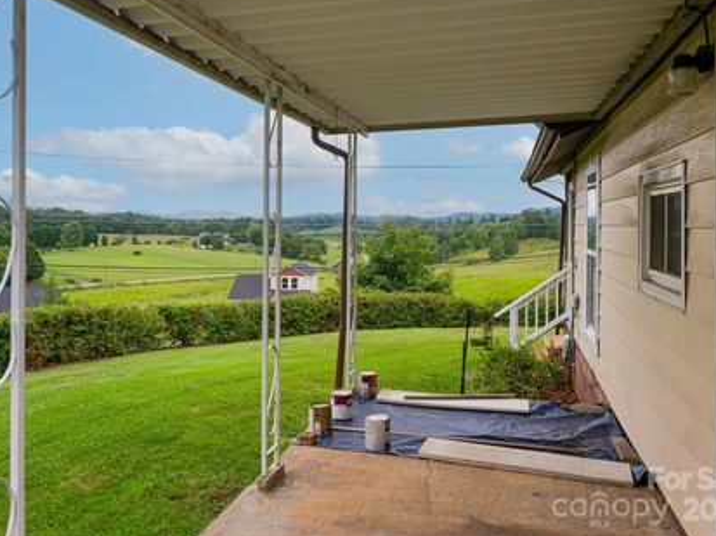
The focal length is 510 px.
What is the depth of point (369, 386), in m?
5.059
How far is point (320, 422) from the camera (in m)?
3.984
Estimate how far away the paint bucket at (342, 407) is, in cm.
442.2
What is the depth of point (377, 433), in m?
3.732
